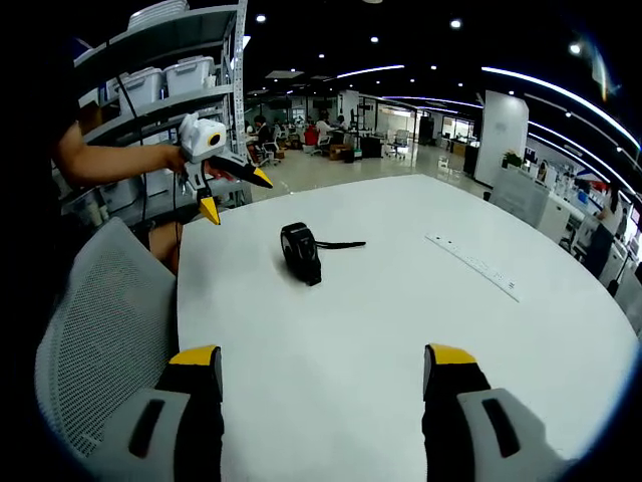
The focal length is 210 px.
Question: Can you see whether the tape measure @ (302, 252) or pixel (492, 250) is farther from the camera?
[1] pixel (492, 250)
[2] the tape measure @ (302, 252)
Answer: 1

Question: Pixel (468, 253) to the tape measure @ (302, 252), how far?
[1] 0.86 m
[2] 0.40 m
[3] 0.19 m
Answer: 2

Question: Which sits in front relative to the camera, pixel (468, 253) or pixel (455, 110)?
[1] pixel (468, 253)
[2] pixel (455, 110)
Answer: 1

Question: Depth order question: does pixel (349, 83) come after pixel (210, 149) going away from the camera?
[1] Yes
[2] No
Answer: 1

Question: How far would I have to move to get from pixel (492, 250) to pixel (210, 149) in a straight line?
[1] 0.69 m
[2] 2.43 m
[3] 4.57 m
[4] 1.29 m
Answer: 1

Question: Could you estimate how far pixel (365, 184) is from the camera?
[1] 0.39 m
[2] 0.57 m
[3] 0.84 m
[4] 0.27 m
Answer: 3

